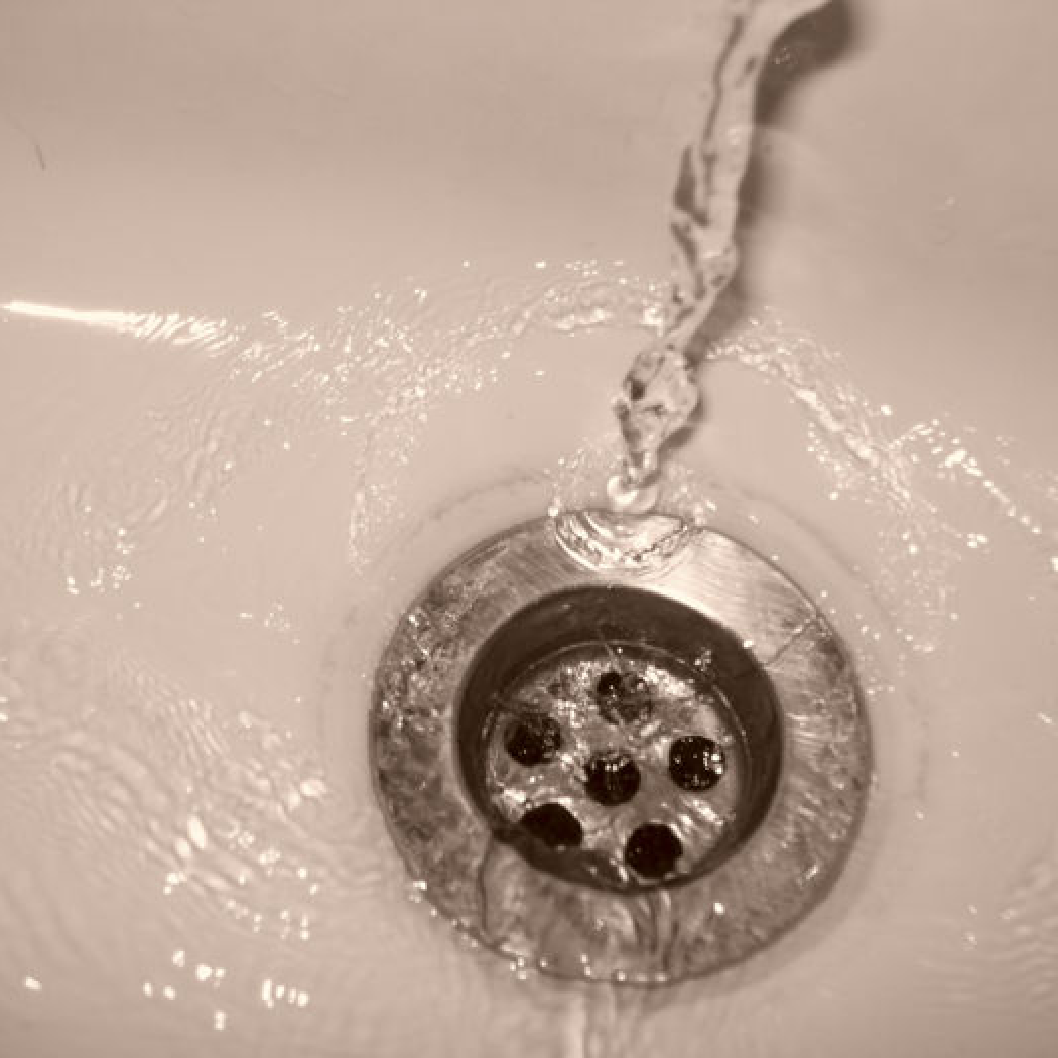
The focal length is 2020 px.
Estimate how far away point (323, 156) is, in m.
0.27
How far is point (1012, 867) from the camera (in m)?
0.26
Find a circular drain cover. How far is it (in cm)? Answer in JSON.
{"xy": [617, 746], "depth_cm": 27.3}
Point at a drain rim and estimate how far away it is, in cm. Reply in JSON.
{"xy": [577, 905], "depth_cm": 25.1}
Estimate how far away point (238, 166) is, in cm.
27.1
